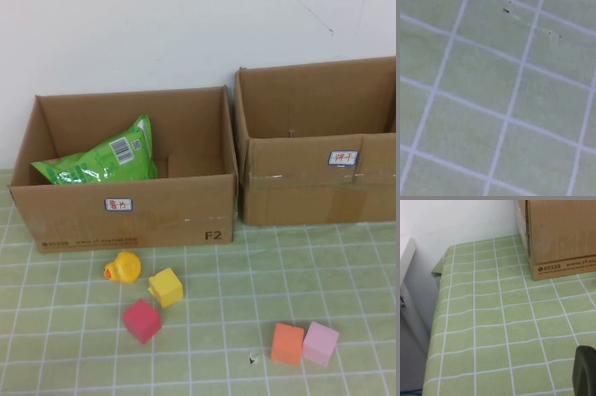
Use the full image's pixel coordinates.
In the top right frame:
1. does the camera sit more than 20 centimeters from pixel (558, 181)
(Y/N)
Y
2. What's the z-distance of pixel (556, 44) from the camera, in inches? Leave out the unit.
15.8
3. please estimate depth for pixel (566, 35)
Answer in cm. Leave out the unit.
40.5
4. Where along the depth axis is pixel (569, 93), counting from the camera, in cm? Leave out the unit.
39.2
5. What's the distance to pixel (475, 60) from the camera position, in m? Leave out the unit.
0.379
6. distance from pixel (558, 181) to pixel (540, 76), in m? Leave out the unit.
0.069
